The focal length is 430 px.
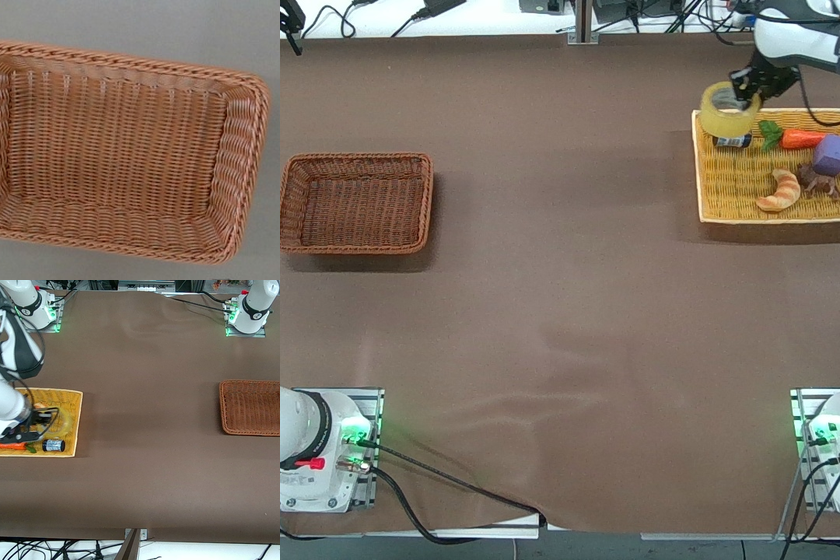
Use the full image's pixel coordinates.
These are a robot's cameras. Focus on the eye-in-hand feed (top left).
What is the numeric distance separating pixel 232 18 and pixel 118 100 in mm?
170

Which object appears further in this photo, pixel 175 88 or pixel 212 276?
pixel 212 276

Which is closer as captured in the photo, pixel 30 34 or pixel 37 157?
pixel 30 34

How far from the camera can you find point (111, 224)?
55.8cm

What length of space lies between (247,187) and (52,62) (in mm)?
272

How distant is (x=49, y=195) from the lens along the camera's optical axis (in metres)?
0.573

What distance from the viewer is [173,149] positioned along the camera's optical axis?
55.7 centimetres

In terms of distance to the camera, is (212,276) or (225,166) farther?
(212,276)

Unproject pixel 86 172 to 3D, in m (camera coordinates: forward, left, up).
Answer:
(0.564, 0.071, -0.043)

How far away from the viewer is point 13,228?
1.739ft

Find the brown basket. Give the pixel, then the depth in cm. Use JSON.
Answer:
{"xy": [109, 57], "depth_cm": 46.7}

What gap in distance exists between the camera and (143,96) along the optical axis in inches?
21.08

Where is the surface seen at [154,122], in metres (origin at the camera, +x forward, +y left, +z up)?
(0.546, -0.018, 0.022)

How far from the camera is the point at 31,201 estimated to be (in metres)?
0.571

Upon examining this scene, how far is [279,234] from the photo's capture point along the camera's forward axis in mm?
605

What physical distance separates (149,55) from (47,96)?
13.7cm

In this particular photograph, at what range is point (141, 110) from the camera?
541 mm

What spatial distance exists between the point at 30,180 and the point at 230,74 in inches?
11.46
